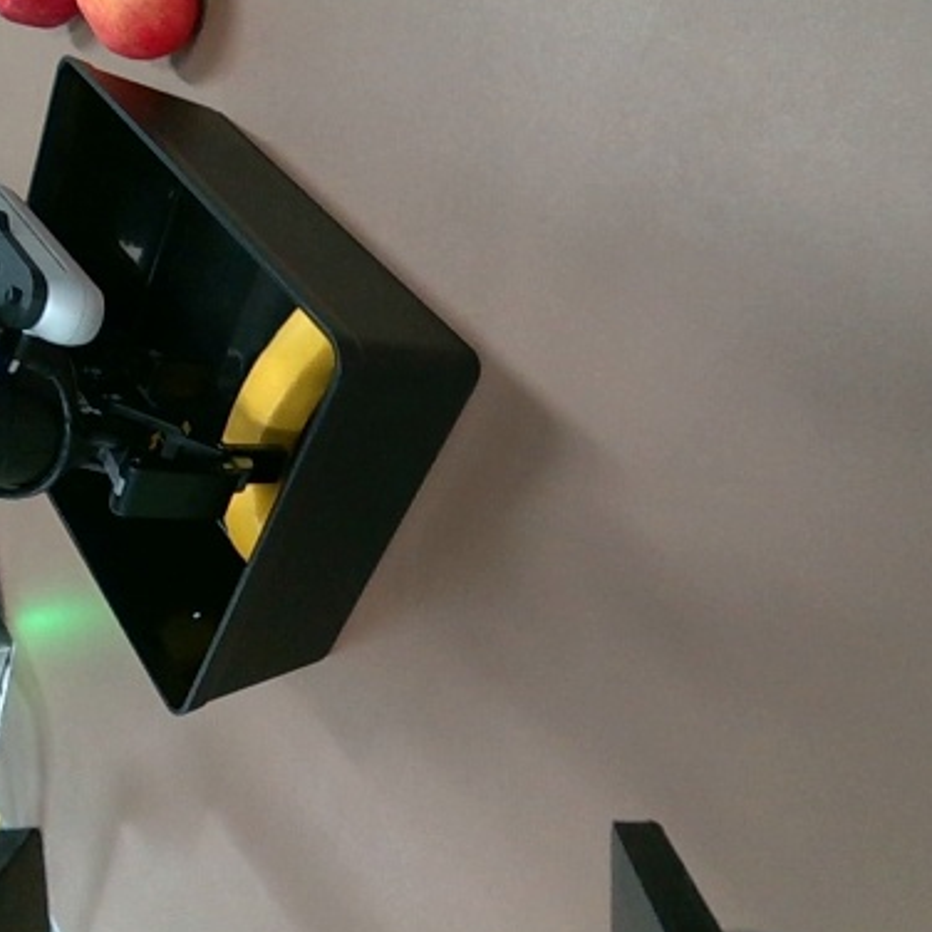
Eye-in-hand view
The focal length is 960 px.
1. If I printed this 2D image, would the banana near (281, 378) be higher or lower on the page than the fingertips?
In the 2D image, the banana near (281, 378) appears higher than the fingertips.
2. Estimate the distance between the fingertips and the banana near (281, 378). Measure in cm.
37.9 cm, roughly.
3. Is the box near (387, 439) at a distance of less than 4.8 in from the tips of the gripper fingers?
no
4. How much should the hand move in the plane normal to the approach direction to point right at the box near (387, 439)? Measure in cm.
Shift 1.1 cm right and 5.0 cm up.
